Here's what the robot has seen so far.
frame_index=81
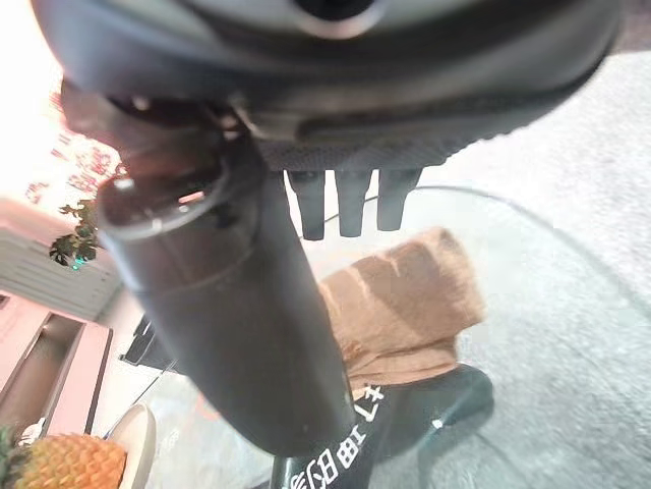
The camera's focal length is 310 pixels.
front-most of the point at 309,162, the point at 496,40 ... point at 496,40
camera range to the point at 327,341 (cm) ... 9.3
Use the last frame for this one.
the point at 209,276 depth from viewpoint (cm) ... 6.1
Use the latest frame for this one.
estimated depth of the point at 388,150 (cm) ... 6.4
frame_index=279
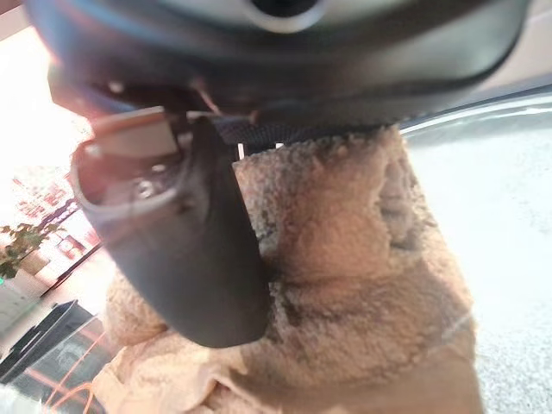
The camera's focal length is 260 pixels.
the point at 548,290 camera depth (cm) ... 14.2
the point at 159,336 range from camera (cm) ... 10.9
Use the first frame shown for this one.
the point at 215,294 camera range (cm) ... 6.3
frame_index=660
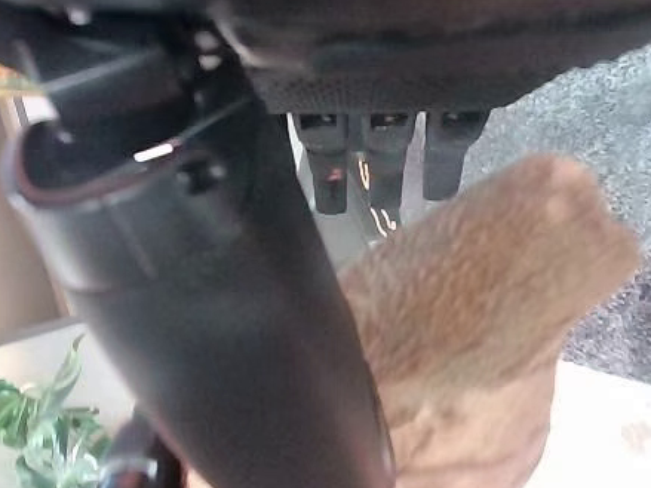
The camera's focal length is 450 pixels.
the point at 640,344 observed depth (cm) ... 52.2
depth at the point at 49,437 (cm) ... 111.7
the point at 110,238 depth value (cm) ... 5.8
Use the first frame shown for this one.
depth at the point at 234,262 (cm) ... 6.2
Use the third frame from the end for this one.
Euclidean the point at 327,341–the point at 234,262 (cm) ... 4.4
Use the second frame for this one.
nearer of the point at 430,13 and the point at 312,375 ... point at 430,13
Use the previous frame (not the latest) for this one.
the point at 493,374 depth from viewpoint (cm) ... 12.6
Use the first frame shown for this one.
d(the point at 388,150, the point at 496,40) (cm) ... 2.5
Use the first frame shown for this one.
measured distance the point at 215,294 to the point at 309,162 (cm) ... 3.5
